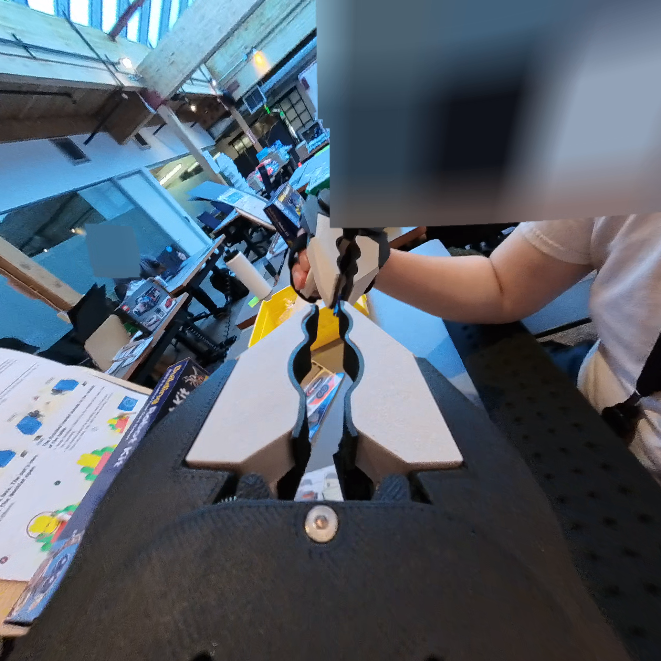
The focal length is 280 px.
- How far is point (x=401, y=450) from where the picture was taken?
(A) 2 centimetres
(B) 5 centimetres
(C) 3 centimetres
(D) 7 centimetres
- D
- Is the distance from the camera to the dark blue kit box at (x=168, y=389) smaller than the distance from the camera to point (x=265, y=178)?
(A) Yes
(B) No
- A
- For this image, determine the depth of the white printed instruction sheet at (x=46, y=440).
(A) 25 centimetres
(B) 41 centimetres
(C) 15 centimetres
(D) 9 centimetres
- B
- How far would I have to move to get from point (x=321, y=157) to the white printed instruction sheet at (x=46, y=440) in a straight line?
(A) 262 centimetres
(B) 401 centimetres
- A
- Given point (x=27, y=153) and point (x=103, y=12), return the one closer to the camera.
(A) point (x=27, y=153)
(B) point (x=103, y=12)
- A
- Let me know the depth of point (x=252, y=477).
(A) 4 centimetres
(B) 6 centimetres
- B
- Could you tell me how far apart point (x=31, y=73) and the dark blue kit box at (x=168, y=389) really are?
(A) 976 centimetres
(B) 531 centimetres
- B
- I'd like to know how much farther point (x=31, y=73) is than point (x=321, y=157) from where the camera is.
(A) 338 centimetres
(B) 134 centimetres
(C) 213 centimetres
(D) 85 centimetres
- D
